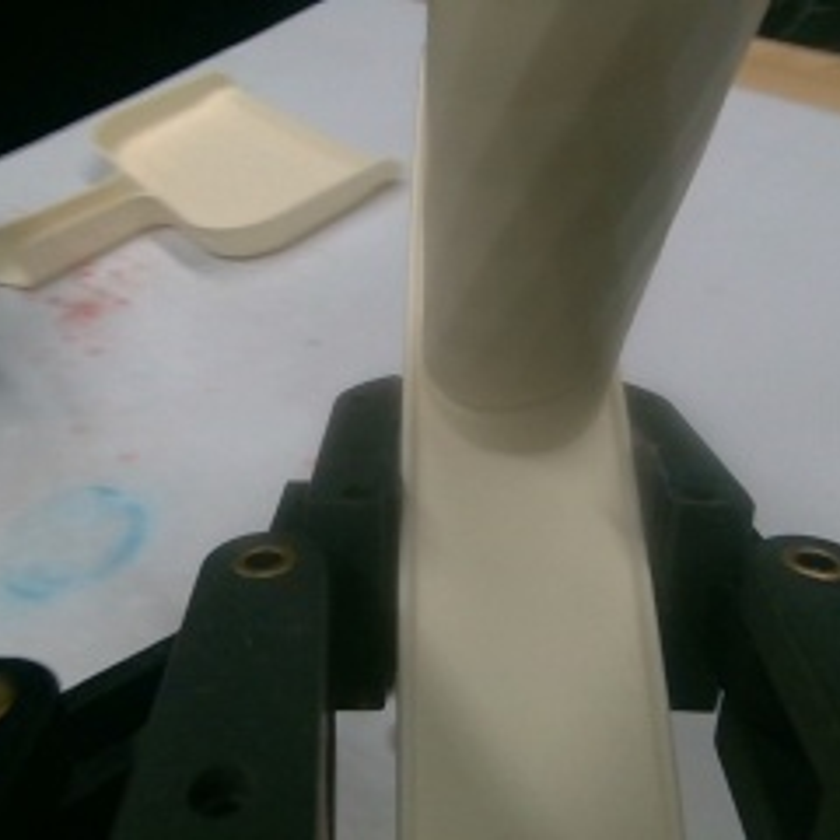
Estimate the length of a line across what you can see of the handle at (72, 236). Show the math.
Actual size ≈ 3.1 cm
Endpoints: (58, 204), (84, 262)
Size in the image = √((84 - 58)² + (262 - 204)²) = 64 px
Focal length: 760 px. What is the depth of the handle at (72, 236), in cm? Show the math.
Distance from the camera = focal length × actual size / size in the image = 760 × 3.1 / 64 = 36.8 cm
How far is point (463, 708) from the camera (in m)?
0.07
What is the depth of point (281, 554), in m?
0.07
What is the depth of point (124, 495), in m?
0.27
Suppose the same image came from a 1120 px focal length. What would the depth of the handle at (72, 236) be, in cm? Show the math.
Distance from the camera = focal length × actual size / size in the image = 1120 × 3.1 / 64 = 54.2 cm
